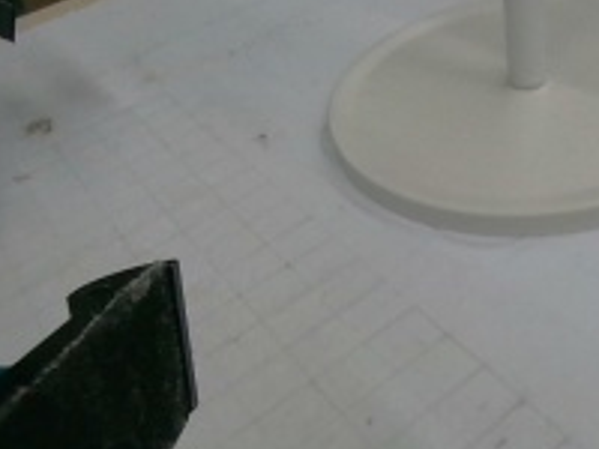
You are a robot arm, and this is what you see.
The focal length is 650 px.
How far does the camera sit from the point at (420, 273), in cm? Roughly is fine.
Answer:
26 centimeters
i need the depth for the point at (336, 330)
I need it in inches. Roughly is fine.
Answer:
10 inches
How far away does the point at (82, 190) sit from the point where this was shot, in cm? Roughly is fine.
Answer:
37 centimeters
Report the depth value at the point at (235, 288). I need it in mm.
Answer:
282 millimeters
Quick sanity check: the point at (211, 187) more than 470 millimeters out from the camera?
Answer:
nope
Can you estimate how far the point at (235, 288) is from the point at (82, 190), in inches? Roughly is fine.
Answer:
5 inches
